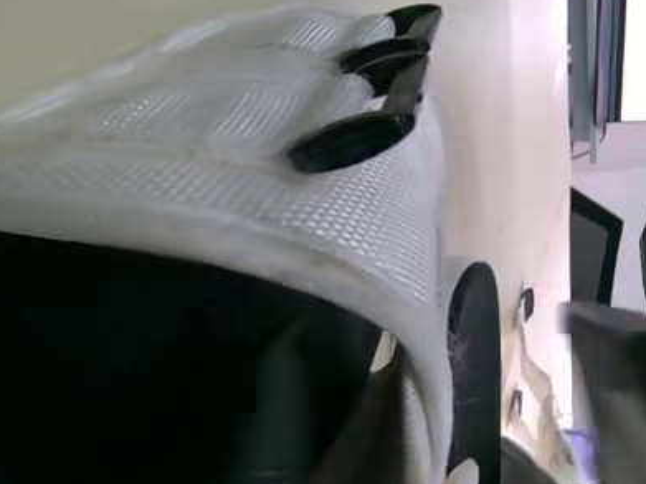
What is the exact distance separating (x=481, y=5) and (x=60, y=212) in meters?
0.298

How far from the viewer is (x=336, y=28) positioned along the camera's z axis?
15.5 cm

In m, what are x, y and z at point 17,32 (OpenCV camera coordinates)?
(-0.047, -0.032, 0.104)

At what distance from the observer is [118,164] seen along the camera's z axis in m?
0.088

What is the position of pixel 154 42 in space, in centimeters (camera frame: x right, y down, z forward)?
(-3.1, -3.7, 12.6)

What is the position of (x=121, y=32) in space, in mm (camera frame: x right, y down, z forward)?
(-36, -37, 120)

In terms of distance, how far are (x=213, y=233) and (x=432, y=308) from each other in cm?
3.2

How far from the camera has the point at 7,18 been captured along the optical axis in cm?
10.2

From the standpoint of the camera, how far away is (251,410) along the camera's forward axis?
0.248 ft

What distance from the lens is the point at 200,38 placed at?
0.449 ft

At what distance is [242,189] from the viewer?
0.274 ft

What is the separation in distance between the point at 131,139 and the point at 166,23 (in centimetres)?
4.5

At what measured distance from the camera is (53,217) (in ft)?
0.276

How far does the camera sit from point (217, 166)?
0.285 ft

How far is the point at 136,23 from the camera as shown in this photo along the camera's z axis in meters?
0.123

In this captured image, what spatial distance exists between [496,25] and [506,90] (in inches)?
1.65

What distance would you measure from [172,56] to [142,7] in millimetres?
10

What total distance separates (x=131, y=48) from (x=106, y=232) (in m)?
0.053
